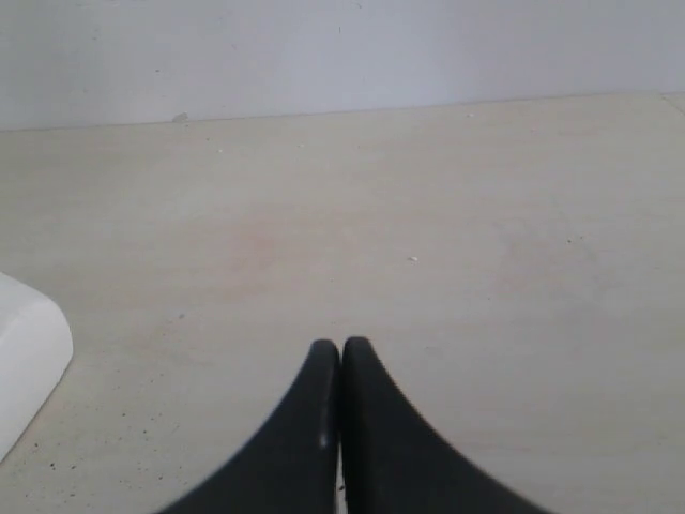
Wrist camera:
Q1. Who's closer to the camera, the spot at pixel <223, 463> or the spot at pixel <86, 48>?
A1. spot at pixel <223, 463>

Q2. Which sits closer to the camera, the spot at pixel <448, 481> or the spot at pixel <435, 412>, in this frame?
A2. spot at pixel <448, 481>

Q3. What's the range from the camera to the spot at pixel <229, 298>, in millimetres? Number only.
A3. 415

Q4. between the spot at pixel <148, 444> and the spot at pixel <292, 114> which is further from camera
A4. spot at pixel <292, 114>

Q5. I want to know how far the spot at pixel <223, 463> is from the spot at pixel <86, 48>. Measure in millimetres. Number only.
A5. 539

